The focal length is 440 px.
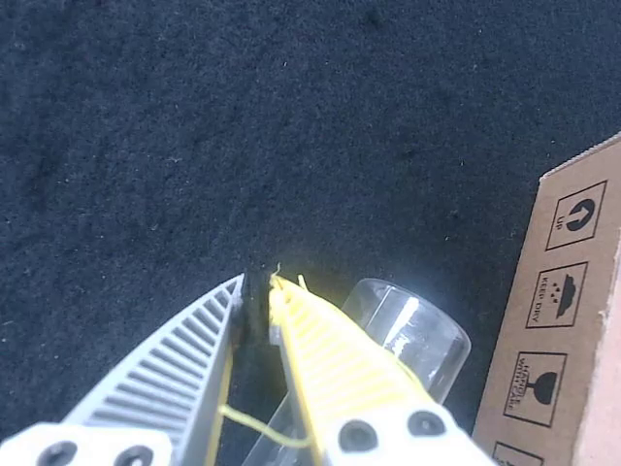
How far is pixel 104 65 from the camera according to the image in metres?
0.176

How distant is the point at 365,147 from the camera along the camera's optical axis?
18.6 centimetres

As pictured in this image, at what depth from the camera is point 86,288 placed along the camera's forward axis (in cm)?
15.4

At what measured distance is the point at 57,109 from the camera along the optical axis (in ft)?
0.553

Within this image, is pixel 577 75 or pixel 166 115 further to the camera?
pixel 577 75

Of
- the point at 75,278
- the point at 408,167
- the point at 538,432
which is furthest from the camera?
the point at 408,167

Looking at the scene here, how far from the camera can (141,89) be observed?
0.176 meters

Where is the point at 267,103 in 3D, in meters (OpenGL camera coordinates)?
(-0.013, 0.052, -0.184)

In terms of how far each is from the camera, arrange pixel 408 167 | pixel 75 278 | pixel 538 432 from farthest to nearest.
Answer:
pixel 408 167, pixel 75 278, pixel 538 432

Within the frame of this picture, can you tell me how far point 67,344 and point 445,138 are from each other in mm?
168

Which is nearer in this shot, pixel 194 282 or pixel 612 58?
pixel 194 282

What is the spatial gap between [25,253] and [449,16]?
0.682 ft

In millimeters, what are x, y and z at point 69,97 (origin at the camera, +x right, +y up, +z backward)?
(-89, 50, -171)

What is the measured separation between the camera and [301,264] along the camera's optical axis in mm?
168

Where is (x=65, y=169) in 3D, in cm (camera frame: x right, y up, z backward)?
(-8.6, 2.1, -16.3)

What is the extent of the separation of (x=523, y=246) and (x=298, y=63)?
122mm

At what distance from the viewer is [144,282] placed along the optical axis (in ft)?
0.515

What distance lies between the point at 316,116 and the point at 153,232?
0.082 m

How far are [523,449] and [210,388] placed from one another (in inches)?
3.81

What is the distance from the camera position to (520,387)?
0.144m

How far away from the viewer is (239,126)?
17.9cm

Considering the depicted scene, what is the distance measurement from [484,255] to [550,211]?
30 millimetres

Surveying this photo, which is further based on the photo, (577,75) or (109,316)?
(577,75)
